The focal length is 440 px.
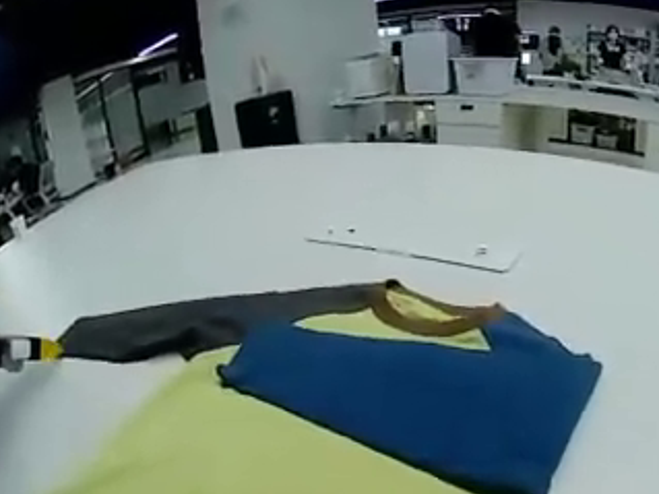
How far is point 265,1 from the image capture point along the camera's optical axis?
2551mm

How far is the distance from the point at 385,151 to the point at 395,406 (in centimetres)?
89.2

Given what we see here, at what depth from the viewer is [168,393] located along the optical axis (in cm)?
37.2

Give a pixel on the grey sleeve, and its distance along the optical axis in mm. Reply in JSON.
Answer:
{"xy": [176, 321], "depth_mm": 483}

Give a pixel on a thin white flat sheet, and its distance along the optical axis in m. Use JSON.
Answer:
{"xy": [414, 244], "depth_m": 0.562}

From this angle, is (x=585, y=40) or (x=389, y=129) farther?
(x=585, y=40)

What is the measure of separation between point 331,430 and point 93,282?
594 mm

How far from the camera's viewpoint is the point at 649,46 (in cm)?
399.4

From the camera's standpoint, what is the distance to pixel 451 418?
277mm

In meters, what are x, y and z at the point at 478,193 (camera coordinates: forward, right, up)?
(0.718, 0.249, 0.099)

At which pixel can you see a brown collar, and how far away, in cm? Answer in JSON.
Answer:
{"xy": [426, 311], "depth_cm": 41.2}

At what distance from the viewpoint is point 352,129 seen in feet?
9.535

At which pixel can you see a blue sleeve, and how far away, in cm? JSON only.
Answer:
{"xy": [405, 393], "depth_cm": 31.0}

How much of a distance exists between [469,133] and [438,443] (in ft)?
7.150

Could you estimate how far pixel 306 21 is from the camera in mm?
2669

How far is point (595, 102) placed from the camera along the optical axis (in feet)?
6.779

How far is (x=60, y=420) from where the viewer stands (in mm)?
375

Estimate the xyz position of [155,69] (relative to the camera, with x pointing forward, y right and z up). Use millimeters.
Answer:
(5368, -2462, 2529)

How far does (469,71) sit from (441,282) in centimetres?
201.7

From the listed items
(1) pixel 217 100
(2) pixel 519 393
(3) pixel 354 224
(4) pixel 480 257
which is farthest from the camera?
(1) pixel 217 100
